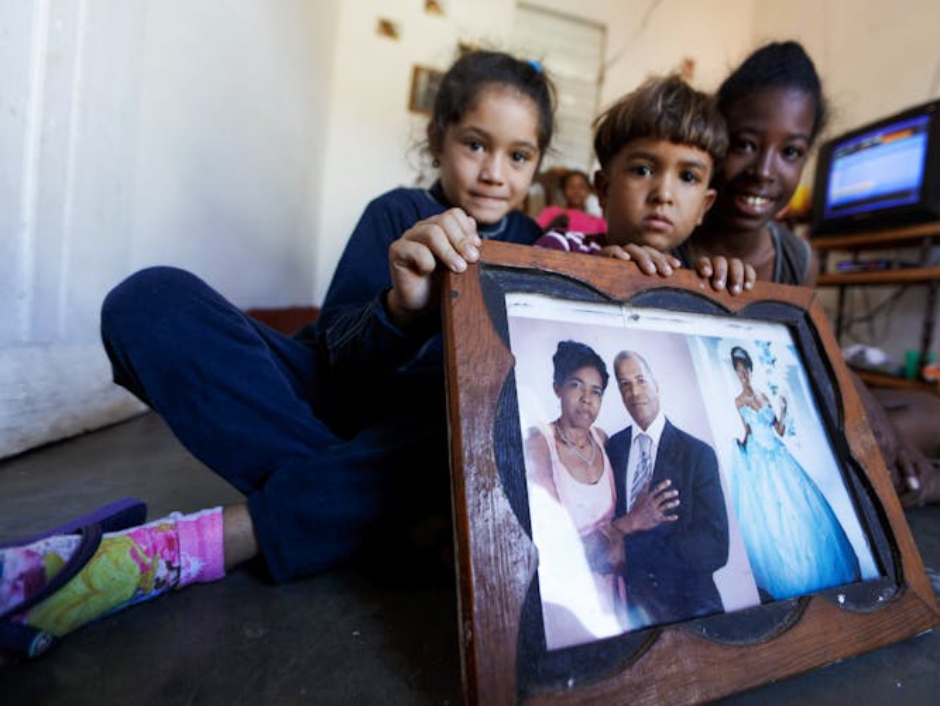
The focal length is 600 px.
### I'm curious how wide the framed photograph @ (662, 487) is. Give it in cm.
Maybe 46.0 centimetres.

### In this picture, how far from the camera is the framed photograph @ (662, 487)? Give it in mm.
It's 504 millimetres away.

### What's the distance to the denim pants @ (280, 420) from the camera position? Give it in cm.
Roughly 65.0 centimetres.

